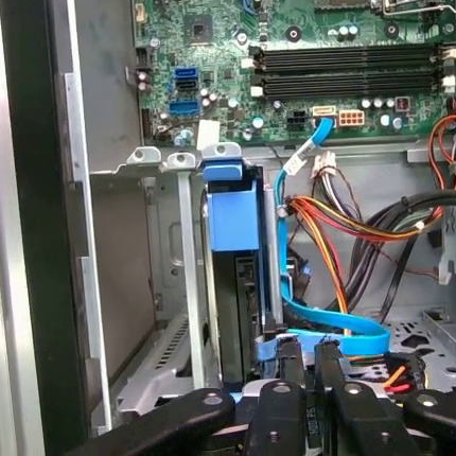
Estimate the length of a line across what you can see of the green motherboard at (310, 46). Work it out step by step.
Physical size ~ 23.1 cm
Endpoints: (137, 46), (443, 46)
Size in the image = 443 - 137 = 306 px
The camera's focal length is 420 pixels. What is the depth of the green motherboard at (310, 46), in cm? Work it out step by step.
Distance from the camera = focal length * physical size / size in the image = 420 * 23.1 / 306 = 31.7 cm
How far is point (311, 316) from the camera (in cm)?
24.0
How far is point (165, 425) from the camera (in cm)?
9.6
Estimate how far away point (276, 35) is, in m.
0.32
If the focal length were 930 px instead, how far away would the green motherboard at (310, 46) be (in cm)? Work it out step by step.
Distance from the camera = focal length * physical size / size in the image = 930 * 23.1 / 306 = 70.2 cm
